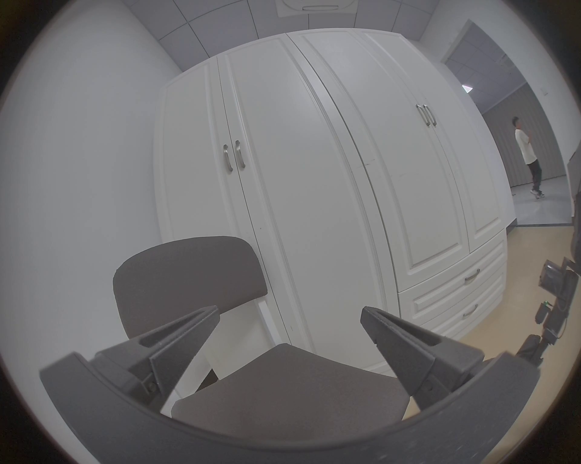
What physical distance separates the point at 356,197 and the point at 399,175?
0.599 ft

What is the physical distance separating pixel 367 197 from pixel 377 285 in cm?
28.5

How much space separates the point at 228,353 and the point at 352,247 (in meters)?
0.62

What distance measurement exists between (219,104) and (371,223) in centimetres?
73.5

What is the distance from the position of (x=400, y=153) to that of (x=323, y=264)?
470 millimetres

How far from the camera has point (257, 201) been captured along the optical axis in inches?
19.14

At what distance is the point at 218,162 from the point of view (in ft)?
1.64

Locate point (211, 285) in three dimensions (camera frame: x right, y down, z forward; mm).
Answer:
(-191, 132, 353)

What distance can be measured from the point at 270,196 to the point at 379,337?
461 mm

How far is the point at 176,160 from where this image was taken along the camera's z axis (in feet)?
1.70

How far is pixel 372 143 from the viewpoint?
1.470 ft

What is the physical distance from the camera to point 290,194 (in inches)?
18.74

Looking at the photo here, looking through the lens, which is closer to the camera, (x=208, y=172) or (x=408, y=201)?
(x=408, y=201)

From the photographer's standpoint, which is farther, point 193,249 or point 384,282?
point 384,282

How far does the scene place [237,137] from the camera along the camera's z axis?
49.1 centimetres

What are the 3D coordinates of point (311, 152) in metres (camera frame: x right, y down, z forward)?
(0.070, -0.259, 0.468)

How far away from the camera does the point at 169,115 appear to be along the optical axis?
52.6 centimetres

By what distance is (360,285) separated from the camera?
18.05 inches

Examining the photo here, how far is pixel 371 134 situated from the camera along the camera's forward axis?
1.468ft

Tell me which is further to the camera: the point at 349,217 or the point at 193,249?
the point at 349,217

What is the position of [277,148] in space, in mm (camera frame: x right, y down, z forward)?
(-38, -277, 478)
